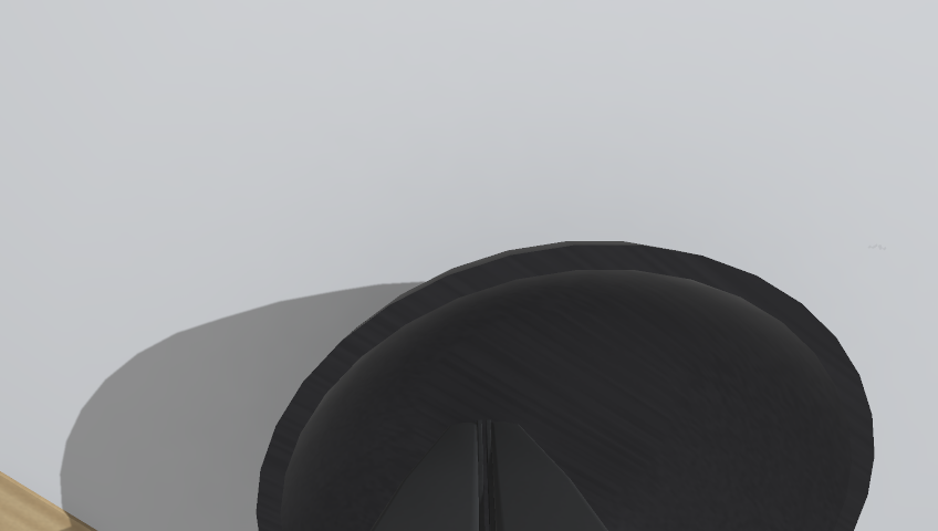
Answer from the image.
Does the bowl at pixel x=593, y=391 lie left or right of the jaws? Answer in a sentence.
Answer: Compared with the jaws, the bowl at pixel x=593, y=391 is off to the right.
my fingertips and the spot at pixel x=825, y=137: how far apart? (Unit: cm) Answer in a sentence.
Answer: The Euclidean distance from the gripper fingertips to the spot at pixel x=825, y=137 is 6.5 centimeters.
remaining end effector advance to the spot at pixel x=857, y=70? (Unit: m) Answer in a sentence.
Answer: The fingertips would draw level with the spot at pixel x=857, y=70 after a forward move of 0.005 meters.
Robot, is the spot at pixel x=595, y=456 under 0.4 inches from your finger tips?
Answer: No.
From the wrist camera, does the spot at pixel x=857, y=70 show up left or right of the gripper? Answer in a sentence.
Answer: Compared with the jaws, the spot at pixel x=857, y=70 is off to the right.
